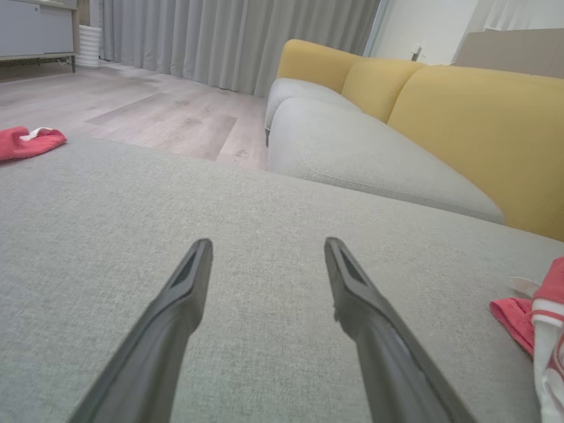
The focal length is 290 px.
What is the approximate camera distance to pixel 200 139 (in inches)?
66.59

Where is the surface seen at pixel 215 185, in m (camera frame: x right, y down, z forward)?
(-0.082, -0.031, 0.356)

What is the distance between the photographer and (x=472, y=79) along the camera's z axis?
1.083m

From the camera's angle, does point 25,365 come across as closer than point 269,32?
Yes

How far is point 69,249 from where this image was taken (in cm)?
21.0

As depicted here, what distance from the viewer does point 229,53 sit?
11.007 feet

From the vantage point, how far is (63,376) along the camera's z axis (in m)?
0.141

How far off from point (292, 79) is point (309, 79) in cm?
26.0

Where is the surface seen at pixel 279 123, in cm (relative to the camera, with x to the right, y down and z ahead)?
(-1.0, -37.5, 124.2)

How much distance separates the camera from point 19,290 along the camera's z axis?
6.77 inches

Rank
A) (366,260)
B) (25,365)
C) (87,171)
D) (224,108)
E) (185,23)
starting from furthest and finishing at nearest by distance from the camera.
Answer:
1. (185,23)
2. (224,108)
3. (87,171)
4. (366,260)
5. (25,365)

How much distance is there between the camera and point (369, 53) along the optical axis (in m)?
3.243

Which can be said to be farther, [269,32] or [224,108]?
[269,32]

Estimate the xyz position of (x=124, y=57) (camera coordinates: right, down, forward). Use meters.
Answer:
(-1.858, -1.826, 3.344)

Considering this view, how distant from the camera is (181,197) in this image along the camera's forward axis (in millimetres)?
312

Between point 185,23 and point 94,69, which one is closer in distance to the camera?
point 94,69

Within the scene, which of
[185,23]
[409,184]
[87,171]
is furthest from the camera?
[185,23]

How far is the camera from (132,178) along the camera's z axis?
1.075ft

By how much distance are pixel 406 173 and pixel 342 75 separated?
226.3 centimetres

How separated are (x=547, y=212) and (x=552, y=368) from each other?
27.36 inches

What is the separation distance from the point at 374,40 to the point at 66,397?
3781 mm

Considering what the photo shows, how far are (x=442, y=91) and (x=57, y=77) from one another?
2.671 m

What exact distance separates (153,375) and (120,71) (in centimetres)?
366.1
